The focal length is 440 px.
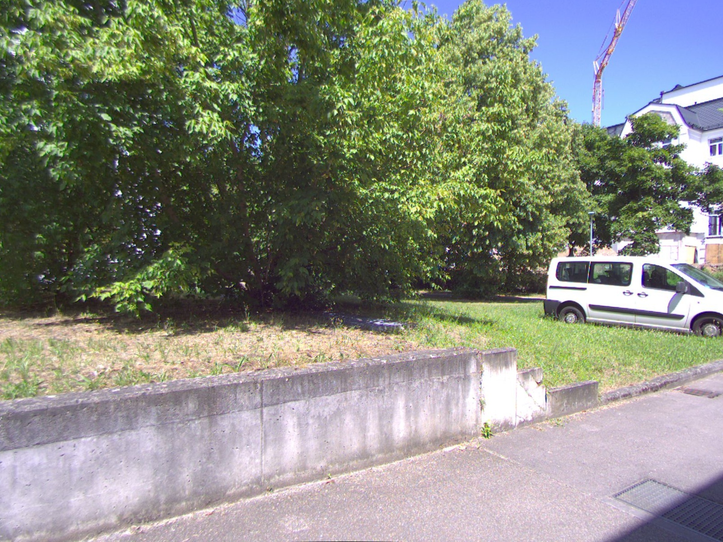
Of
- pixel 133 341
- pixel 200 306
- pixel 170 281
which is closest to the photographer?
pixel 133 341

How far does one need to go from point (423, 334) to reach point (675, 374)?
168 inches

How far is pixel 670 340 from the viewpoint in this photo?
8.53 m

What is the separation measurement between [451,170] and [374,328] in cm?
278

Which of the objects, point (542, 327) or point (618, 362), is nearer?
point (618, 362)

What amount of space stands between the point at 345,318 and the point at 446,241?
51.8 ft

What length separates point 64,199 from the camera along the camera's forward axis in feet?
20.5

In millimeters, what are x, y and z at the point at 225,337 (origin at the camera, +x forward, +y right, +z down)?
(4423, -1371, 641)

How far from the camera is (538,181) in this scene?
19.7 meters

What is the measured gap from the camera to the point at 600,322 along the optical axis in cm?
1099

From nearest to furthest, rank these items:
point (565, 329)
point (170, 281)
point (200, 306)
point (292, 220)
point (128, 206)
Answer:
point (170, 281)
point (292, 220)
point (128, 206)
point (200, 306)
point (565, 329)

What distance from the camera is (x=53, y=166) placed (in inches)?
163

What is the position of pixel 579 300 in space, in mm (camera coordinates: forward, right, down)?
(11889, 5724, 737)

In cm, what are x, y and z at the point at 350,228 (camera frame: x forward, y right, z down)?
(715, -18, -66)

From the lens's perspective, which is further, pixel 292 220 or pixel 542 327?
pixel 542 327

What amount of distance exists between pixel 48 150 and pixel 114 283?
1.37 metres

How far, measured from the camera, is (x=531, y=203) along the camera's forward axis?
62.9ft

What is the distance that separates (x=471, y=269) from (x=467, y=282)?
1.39 metres

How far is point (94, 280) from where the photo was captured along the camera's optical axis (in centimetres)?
539

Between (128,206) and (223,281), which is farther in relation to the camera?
(223,281)

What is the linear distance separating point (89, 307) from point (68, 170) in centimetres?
303

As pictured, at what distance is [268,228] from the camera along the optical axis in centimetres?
579

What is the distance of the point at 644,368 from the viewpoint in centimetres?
657
